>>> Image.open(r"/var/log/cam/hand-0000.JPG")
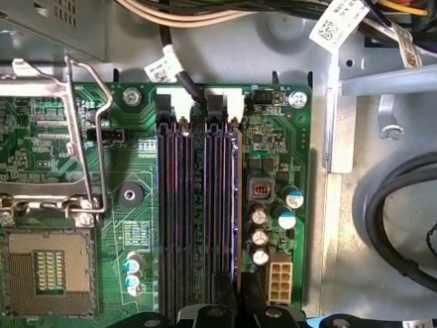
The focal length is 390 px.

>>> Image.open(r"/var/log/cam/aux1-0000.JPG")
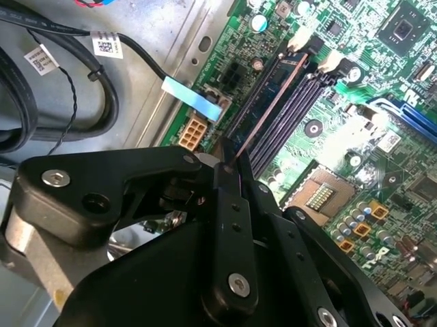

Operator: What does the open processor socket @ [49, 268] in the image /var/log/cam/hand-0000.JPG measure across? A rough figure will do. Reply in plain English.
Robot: The physical width of the open processor socket @ [49, 268] in the image /var/log/cam/hand-0000.JPG comes out to 4 cm.
